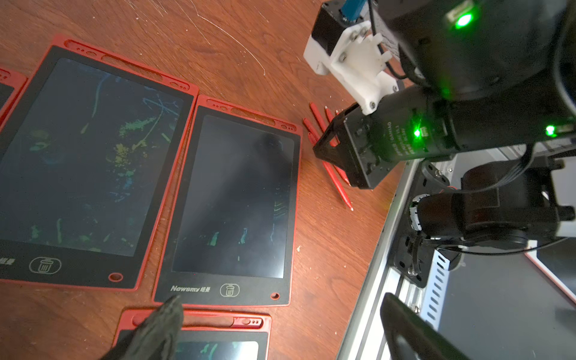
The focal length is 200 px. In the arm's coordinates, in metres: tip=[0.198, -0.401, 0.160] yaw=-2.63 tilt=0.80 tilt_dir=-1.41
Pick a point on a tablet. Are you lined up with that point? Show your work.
Tablet: at (94, 124)
Going straight down, the gripper lands at: (241, 268)
Error right in the image ≈ -0.156 m
Error up in the image ≈ 0.136 m
Image right, in the arm's axes = (cos(yaw), sin(yaw)) = (cos(-2.63), sin(-2.63)) = (-0.872, -0.490)
Image up, in the arm's axes = (-sin(yaw), cos(yaw)) = (0.490, -0.872)
Move = error right × image right + error up × image up = -0.156 × (-0.872, -0.490) + 0.136 × (0.490, -0.872) = (0.203, -0.042) m
New position = tip + move = (0.198, -0.401) + (0.203, -0.042) = (0.401, -0.443) m
Distance to move = √(0.203² + (-0.042)²) = 0.207 m
Lined up (within 0.02 m)? 0.207 ≥ 0.02, so no
